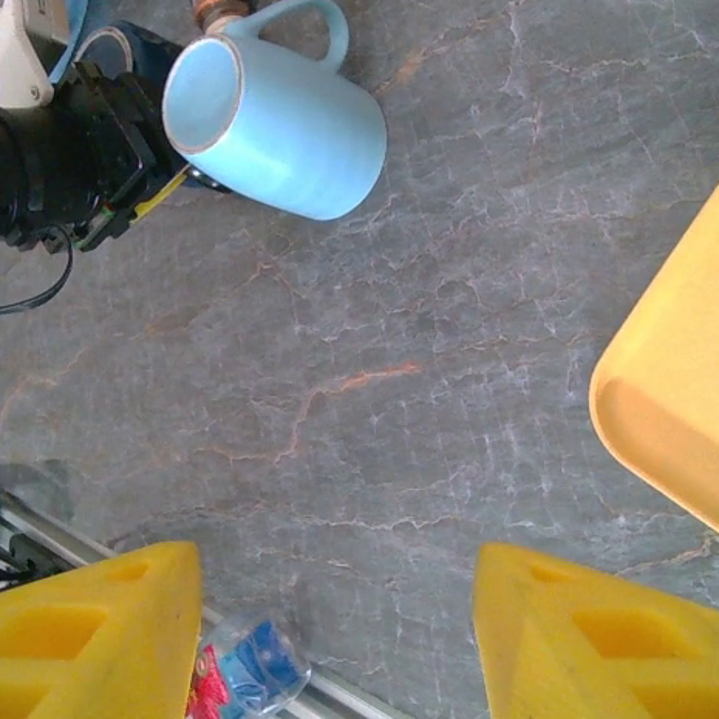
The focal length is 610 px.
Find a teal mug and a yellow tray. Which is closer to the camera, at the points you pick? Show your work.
Teal mug: at (263, 116), depth ≈ 28.1 cm
Yellow tray: at (707, 395), depth ≈ 24.8 cm
Depths: 24.8 < 28.1
Answer: yellow tray
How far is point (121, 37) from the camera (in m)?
0.358
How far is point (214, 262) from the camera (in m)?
0.431
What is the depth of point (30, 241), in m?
0.288
